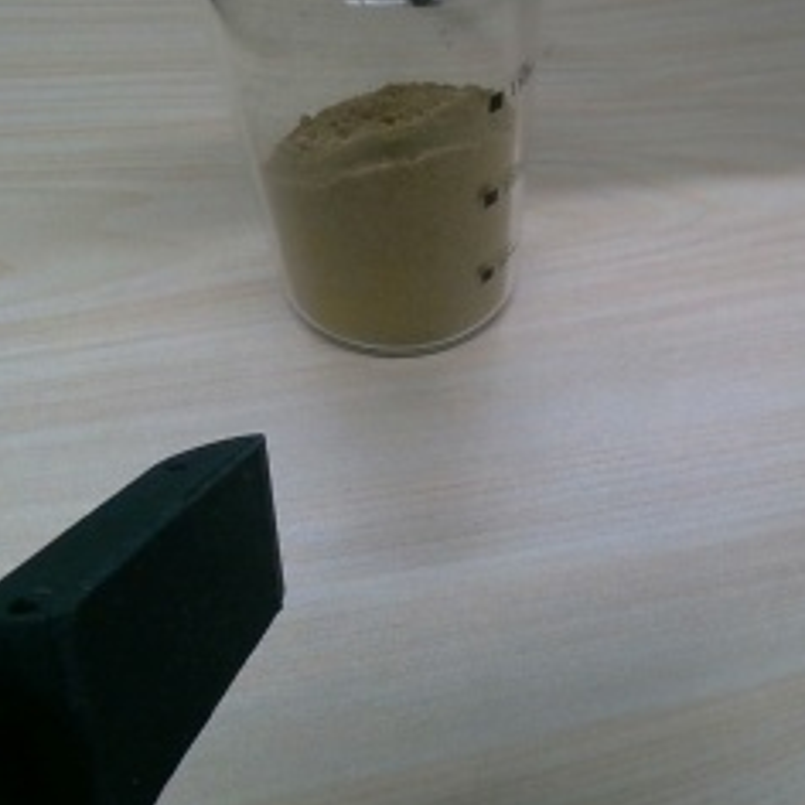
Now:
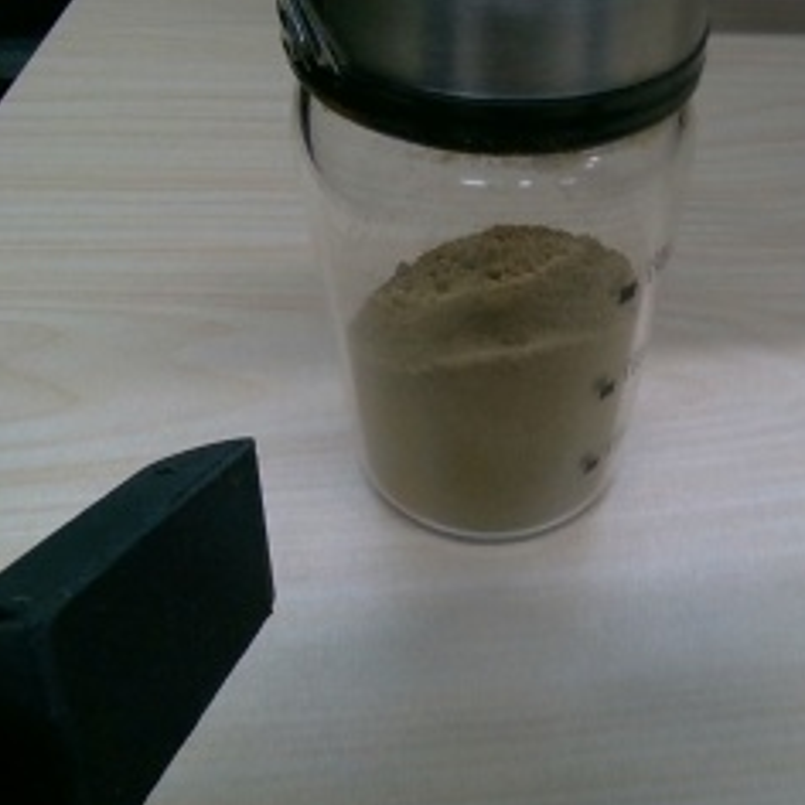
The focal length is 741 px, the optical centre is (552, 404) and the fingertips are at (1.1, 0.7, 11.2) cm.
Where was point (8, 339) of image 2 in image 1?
out of view
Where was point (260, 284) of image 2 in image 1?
[174, 158]
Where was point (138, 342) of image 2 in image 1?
[60, 215]
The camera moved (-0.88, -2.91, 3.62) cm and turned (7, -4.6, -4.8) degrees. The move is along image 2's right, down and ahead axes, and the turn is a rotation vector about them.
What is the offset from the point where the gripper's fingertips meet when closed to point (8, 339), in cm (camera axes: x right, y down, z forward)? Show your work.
Match in image 1: out of view, so can't triangulate
Depth ≈ 27.0 cm
Right of the camera ≈ -20.1 cm
Down from the camera ≈ -2.4 cm
Offset = (right, down, depth) − fingertips = (-20.1, -2.4, 27.0) − (1.1, 0.7, 11.2) = (-21.2, -3.1, 15.8) cm
Between the fingers? no
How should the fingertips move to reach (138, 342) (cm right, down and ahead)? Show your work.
Match in image 1: (60, 215)
Lens distortion: small
With the camera's turn undone = (60, 215) rotated by (-7, 4.6, 4.8) degrees = (165, 280)
Parallax in y = 280 − 342 = -62 px
Pixels from centre = 280 − 404 = -124 px
Depth = (focal length × move down − pixels from centre × move ahead) ÷ parallax = (741 × (-2.91) − (-124) × 3.62) ÷ (-62) = (-2156.31 − (-448.88)) ÷ (-62) = -1707.43 ÷ (-62) = 27.5 cm
Right of the camera ≈ -15.5 cm
Down from the camera ≈ -2.3 cm
Offset = (right, down, depth) − fingertips = (-15.5, -2.3, 27.5) − (1.1, 0.7, 11.2) = (-16.6, -3.0, 16.3) cm
Between the fingers? no
